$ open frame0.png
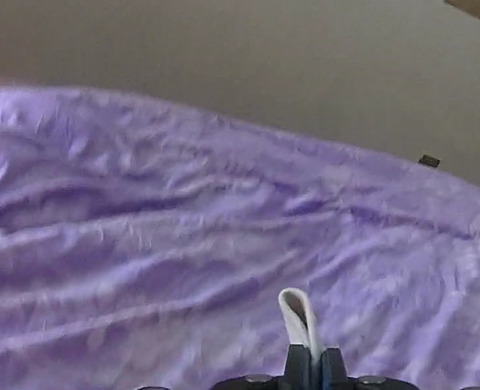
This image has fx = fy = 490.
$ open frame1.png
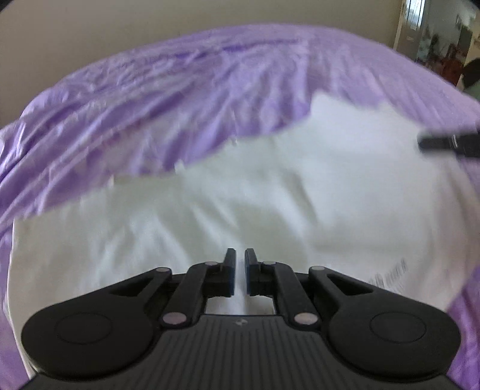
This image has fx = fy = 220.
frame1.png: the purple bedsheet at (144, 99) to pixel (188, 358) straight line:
41.2 cm
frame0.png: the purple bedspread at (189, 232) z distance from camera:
61.6 cm
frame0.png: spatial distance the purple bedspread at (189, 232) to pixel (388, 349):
29.1 cm
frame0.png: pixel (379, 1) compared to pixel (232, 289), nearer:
Pixel (232, 289)
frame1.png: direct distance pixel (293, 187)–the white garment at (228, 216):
7.4 cm
